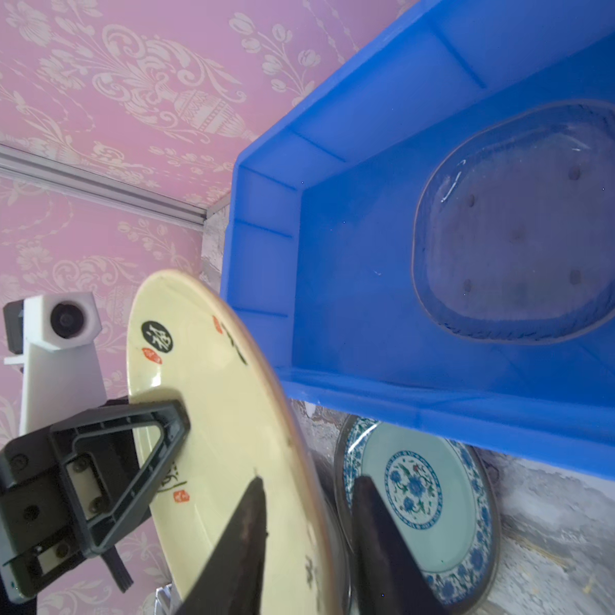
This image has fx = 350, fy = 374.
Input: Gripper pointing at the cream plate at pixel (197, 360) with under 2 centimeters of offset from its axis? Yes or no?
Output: No
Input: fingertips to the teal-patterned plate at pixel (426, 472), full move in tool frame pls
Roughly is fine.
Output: Right by 9 centimeters; down by 15 centimeters; forward by 13 centimeters
